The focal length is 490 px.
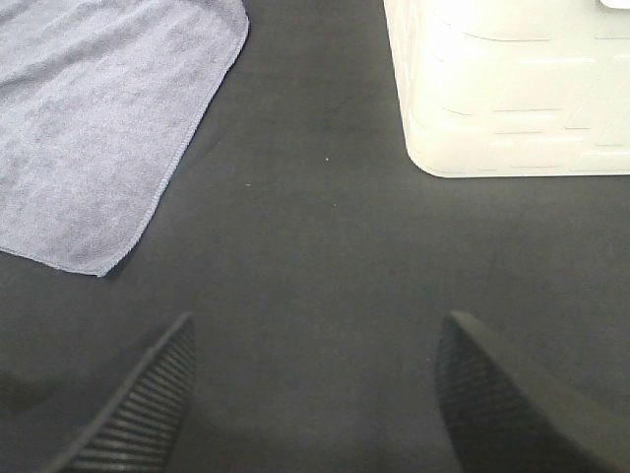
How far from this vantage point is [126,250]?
364 mm

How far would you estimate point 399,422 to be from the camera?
302 millimetres

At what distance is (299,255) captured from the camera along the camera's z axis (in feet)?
1.191

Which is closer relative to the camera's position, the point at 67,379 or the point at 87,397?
the point at 87,397

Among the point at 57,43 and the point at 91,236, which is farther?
the point at 57,43

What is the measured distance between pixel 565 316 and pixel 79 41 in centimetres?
49.6

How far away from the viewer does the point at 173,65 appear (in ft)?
1.559

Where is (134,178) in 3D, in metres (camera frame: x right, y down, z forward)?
(-0.147, -0.033, 0.401)

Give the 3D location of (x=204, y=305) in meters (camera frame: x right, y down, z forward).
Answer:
(-0.077, 0.060, 0.342)

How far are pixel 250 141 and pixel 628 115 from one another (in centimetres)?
28.1

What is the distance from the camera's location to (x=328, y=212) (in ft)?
1.259

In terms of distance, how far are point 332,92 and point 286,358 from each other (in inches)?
9.84

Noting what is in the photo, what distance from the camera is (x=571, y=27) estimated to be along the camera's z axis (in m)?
0.274

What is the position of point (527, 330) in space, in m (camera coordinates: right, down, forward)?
(0.142, 0.074, 0.332)

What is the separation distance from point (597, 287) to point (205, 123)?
0.335 metres

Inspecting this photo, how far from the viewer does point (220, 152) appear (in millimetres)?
418

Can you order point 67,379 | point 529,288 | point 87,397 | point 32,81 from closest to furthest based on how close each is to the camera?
1. point 87,397
2. point 67,379
3. point 529,288
4. point 32,81

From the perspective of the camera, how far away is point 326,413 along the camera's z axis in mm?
304

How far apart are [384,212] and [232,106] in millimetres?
172

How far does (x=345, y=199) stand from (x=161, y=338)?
0.295 meters

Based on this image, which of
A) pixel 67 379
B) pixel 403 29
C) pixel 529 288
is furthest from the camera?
pixel 403 29

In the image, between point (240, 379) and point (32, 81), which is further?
point (32, 81)

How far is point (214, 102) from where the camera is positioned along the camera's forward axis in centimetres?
45.0
